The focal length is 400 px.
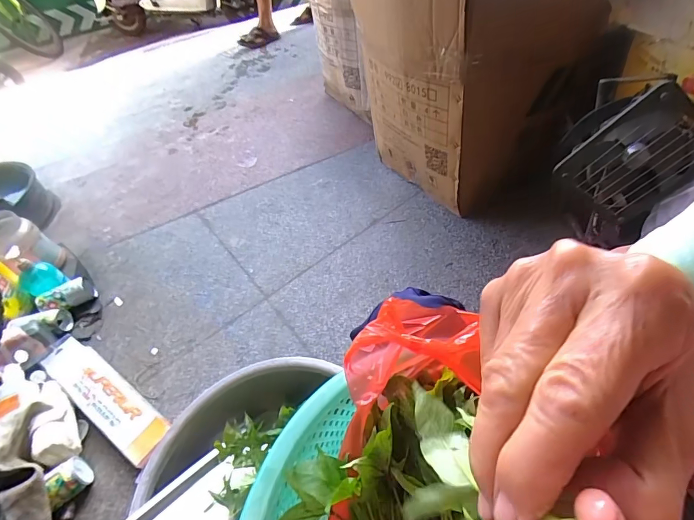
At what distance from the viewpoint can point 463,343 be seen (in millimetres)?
297

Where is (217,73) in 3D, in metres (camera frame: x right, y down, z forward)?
(-0.548, -0.812, 1.806)

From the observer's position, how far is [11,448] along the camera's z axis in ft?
2.567

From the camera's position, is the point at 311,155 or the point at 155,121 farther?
the point at 155,121

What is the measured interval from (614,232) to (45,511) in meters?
1.259

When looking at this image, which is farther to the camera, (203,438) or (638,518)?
(203,438)

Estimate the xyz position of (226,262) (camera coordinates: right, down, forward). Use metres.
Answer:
(-0.324, 0.006, 1.138)

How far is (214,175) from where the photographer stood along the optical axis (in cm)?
137.7

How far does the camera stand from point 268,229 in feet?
3.914

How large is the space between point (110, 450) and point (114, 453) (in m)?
0.011

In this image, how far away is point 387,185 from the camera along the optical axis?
125.0 cm

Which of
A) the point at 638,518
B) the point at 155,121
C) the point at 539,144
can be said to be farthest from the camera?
the point at 155,121

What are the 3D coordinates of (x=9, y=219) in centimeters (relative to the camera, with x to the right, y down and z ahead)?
(-82.6, -10.2, 109.2)

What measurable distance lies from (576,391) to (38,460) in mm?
980

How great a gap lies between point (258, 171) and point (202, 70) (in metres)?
0.750

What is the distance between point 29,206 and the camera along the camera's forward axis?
4.442 ft

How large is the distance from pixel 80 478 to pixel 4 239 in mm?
632

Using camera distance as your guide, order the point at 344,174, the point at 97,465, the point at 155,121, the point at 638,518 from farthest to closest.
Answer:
1. the point at 155,121
2. the point at 344,174
3. the point at 97,465
4. the point at 638,518

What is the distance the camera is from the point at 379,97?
1058mm

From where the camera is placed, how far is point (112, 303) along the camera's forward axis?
110.3cm

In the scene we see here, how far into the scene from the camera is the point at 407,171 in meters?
1.218

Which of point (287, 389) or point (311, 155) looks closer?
point (287, 389)

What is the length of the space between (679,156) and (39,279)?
57.82 inches
